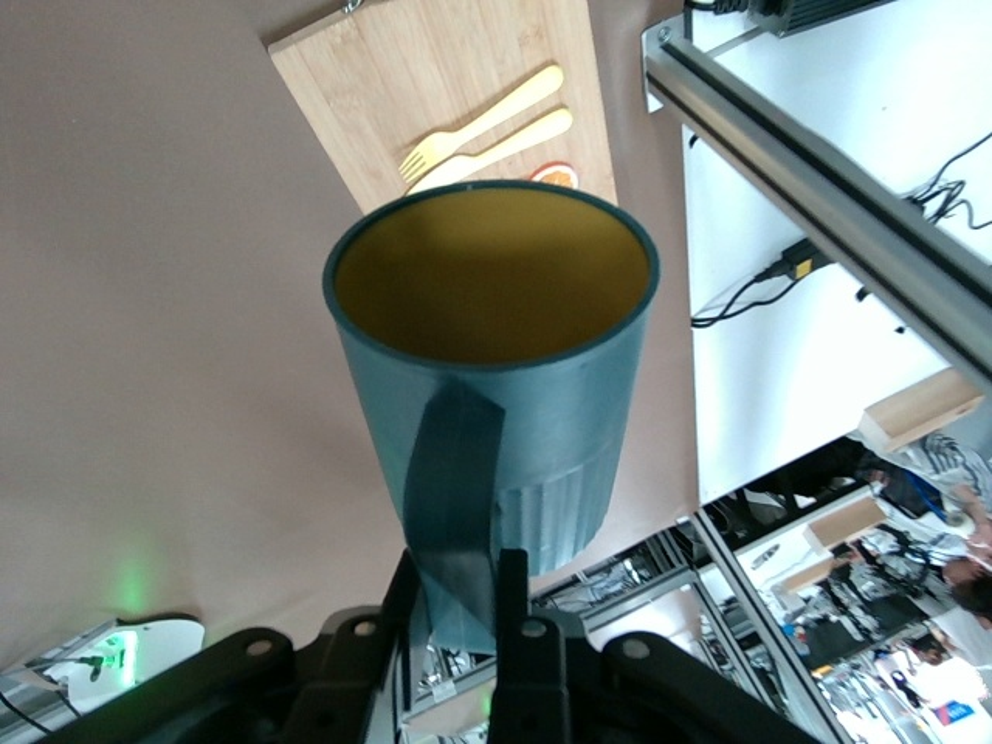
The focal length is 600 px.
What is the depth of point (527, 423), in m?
0.128
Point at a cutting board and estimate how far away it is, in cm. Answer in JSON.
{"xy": [400, 70], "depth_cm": 45.8}
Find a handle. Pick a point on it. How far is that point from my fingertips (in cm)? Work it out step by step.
Where the fingertips would meet: at (463, 605), depth ≈ 16.4 cm
Handle: at (535, 89), depth ≈ 50.2 cm
Ahead = object depth − fingertip depth = 50.2 − 16.4 = 33.8 cm
Right of the fingertips ≈ 3.9 cm
Down from the fingertips ≈ -30.5 cm
Total distance = √(ahead² + right² + down²) = √(33.8² + 3.9² + (-30.5)²) = 45.7 cm
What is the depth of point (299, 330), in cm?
63.3
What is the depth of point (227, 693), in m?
0.099
